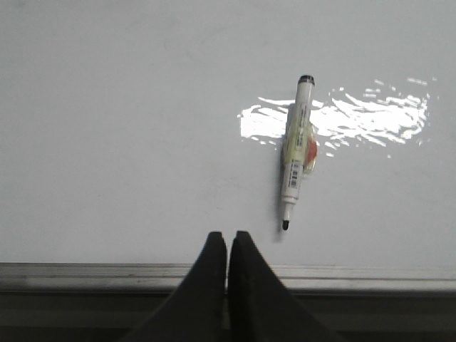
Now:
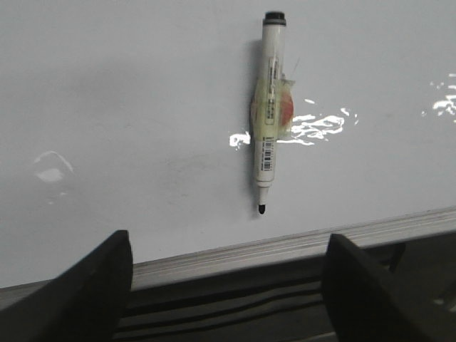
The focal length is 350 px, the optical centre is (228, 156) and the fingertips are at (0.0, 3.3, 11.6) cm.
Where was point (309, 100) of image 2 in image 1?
[329, 154]
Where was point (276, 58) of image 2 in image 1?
[306, 103]
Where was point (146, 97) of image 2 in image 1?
[203, 128]
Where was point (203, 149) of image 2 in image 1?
[240, 173]
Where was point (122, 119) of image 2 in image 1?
[182, 140]
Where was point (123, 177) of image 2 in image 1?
[173, 184]
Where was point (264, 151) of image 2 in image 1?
[292, 171]
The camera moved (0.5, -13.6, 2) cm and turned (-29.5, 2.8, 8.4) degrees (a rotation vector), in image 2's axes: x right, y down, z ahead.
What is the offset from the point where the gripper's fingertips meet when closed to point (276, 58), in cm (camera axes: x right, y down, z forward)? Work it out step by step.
Match in image 1: (306, 103)
Lens distortion: small
Without the rotation = (306, 103) rotated by (29.5, -2.8, -8.4) degrees = (280, -130)
Shift in y = -130 − 58 = -188 px
Pixels from centre = -130 − 156 = -286 px
Depth = (focal length × move down − pixels from centre × move ahead) ÷ shift = (350 × (-13.6) − (-286) × 2) ÷ (-188) = (-4760 − (-572)) ÷ (-188) = -4188 ÷ (-188) = 22.3 cm
Right of the camera = (x − centre x) × depth ÷ focal length = (276 − 228) × 22.3 ÷ 350 = 3.1 cm
Down from the camera = (y − centre y) × depth ÷ focal length = (58 − 156) × 22.3 ÷ 350 = -6.2 cm
Offset = (right, down, depth) − fingertips = (3.1, -6.2, 22.3) − (0.0, 3.3, 11.6) = (3.1, -9.5, 10.7) cm
Is that point where the fingertips would close? no
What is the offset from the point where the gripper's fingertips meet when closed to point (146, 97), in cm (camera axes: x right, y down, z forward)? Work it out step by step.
Match in image 1: (203, 128)
Lens distortion: small
Without the rotation = (203, 128) rotated by (29.5, -2.8, -8.4) degrees = (159, -74)
Shift in y = -74 − 97 = -171 px
Pixels from centre = -74 − 156 = -230 px
Depth = (focal length × move down − pixels from centre × move ahead) ÷ shift = (350 × (-13.6) − (-230) × 2) ÷ (-171) = (-4760 − (-460)) ÷ (-171) = -4300 ÷ (-171) = 25.1 cm
Right of the camera = (x − centre x) × depth ÷ focal length = (146 − 228) × 25.1 ÷ 350 = -5.9 cm
Down from the camera = (y − centre y) × depth ÷ focal length = (97 − 156) × 25.1 ÷ 350 = -4.2 cm
Offset = (right, down, depth) − fingertips = (-5.9, -4.2, 25.1) − (0.0, 3.3, 11.6) = (-5.9, -7.5, 13.5) cm
Is that point where the fingertips would close? no
